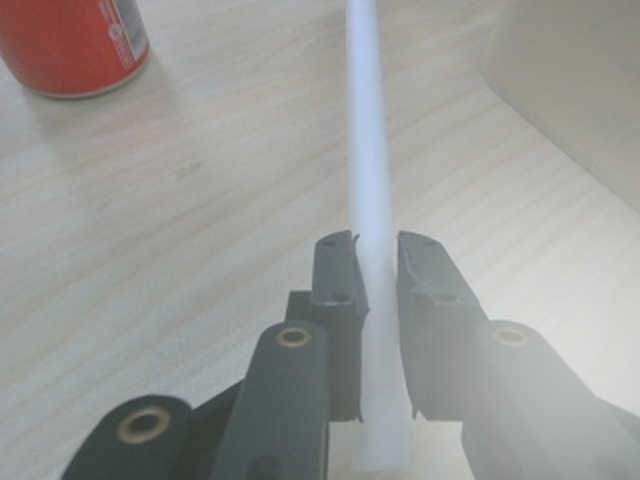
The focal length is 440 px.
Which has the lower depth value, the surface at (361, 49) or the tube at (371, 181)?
The tube at (371, 181)
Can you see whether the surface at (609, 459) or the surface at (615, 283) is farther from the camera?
The surface at (615, 283)
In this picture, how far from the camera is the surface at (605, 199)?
16.8cm
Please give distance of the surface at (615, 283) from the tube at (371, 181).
9.7cm
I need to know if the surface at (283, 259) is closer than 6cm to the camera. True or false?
False
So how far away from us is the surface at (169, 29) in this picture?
21.2cm
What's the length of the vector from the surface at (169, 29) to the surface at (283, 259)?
13.9cm
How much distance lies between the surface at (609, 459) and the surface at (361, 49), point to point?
15.5cm
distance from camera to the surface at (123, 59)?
18.0cm
